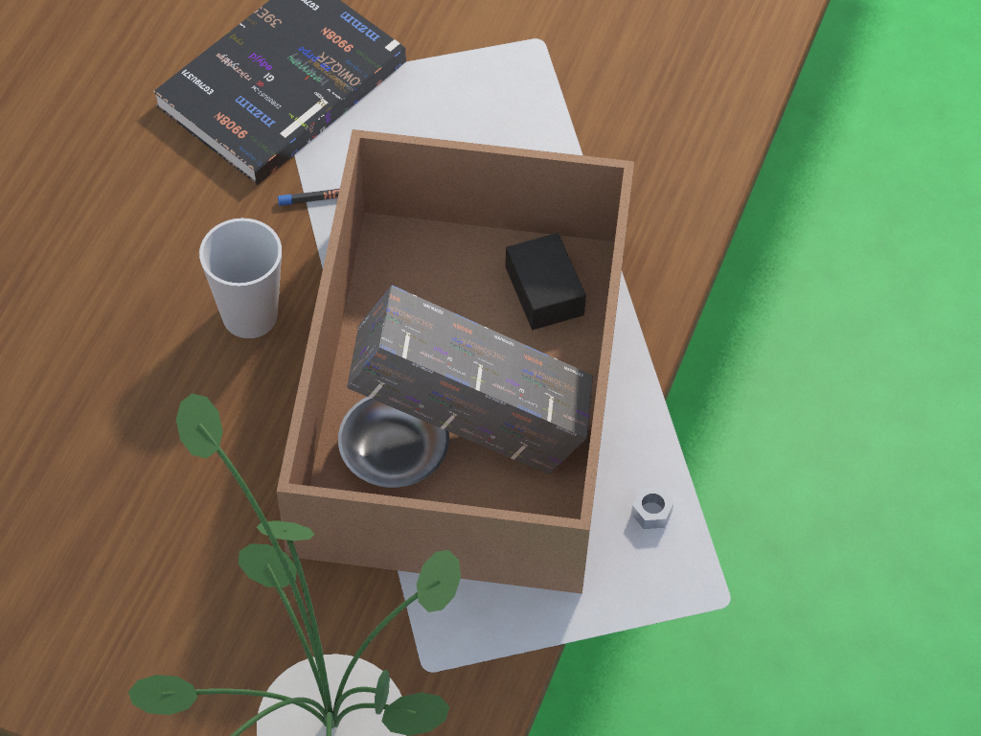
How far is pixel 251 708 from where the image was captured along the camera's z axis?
71.30 inches

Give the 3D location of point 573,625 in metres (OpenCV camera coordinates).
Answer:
(0.071, 0.221, 1.855)

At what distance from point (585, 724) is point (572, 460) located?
0.690 meters

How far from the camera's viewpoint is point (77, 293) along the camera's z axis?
2026 millimetres

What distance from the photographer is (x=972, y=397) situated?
278.0 centimetres

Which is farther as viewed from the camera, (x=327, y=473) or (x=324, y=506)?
(x=327, y=473)

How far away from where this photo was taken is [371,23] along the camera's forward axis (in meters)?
2.174

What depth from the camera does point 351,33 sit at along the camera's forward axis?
2167 millimetres

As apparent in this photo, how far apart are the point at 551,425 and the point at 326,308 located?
0.222 m

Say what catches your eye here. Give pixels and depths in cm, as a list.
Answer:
- box (545,281): 199.5 cm

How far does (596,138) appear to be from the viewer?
6.991 feet

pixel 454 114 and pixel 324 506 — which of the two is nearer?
pixel 324 506

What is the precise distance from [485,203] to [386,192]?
9.4 cm

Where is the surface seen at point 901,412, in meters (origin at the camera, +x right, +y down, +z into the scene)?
(0.527, 0.057, 2.767)

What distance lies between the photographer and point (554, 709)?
8.356 ft

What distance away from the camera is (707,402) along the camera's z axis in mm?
2771

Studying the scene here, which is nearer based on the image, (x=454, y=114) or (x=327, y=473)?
(x=327, y=473)

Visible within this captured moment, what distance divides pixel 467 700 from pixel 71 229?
2.012 ft
